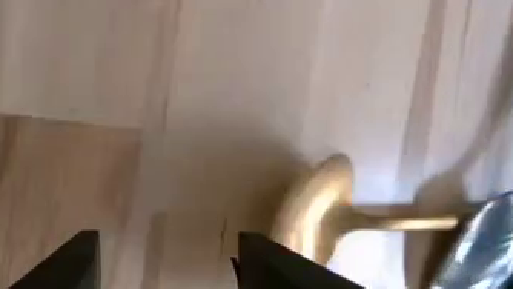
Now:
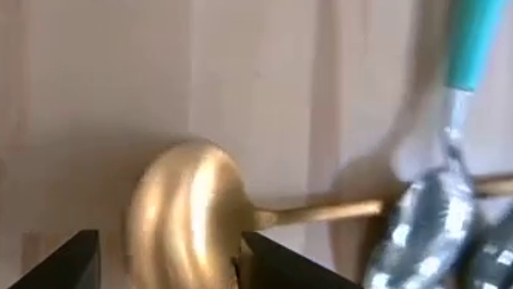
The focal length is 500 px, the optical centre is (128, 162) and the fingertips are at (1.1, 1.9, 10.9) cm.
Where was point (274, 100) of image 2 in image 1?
[376, 112]
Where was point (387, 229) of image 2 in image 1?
[453, 245]
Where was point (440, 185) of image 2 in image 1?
[510, 208]
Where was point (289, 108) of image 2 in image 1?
[388, 121]
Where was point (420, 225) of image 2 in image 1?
[482, 245]
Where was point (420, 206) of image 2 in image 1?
[485, 227]
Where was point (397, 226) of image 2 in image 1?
[461, 243]
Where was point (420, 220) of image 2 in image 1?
[483, 240]
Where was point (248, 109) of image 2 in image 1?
[354, 118]
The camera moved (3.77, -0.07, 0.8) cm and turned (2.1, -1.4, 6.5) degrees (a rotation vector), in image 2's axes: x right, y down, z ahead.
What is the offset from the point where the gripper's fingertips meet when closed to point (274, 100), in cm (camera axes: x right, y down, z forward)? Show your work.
Match in image 1: (376, 112)
Lens distortion: small
Corrected for the turn = (376, 112) rotated by (-2.1, 1.4, -6.5) degrees = (384, 101)
Parallax in x = 384 - 274 = 110 px
Pixels from centre = 384 - 128 = 256 px
Depth = (focal length · move right - pixels from centre · move ahead) / parallax = (500 · 3.77 - 256 · 0.8) / 110 = (1885 - 204.8) / 110 = 1680.2 / 110 = 15.3 cm
Right of the camera = (x - centre x) · depth / focal length = (274 - 128) · 15.3 / 500 = 4.5 cm
Down from the camera = (y - centre y) · depth / focal length = (100 - 162) · 15.3 / 500 = -1.9 cm
Offset = (right, down, depth) - fingertips = (4.5, -1.9, 15.3) - (1.1, 1.9, 10.9) = (3.4, -3.8, 4.4) cm
Between the fingers? no
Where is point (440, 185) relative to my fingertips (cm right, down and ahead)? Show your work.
Match in image 1: (510, 208)
Lens distortion: small
Corrected for the turn = (510, 208) rotated by (-2.1, 1.4, -6.5) degrees = (535, 182)
Parallax in x = 535 - 440 = 95 px
Pixels from centre = 535 - 128 = 407 px
Depth = (focal length · move right - pixels from centre · move ahead) / parallax = (500 · 3.77 - 407 · 0.8) / 95 = (1885 - 325.6) / 95 = 1559.4 / 95 = 16.4 cm
Right of the camera = (x - centre x) · depth / focal length = (440 - 128) · 16.4 / 500 = 10.2 cm
Down from the camera = (y - centre y) · depth / focal length = (185 - 162) · 16.4 / 500 = 0.8 cm
Offset = (right, down, depth) - fingertips = (10.2, 0.8, 16.4) - (1.1, 1.9, 10.9) = (9.1, -1.1, 5.5) cm
Between the fingers? no
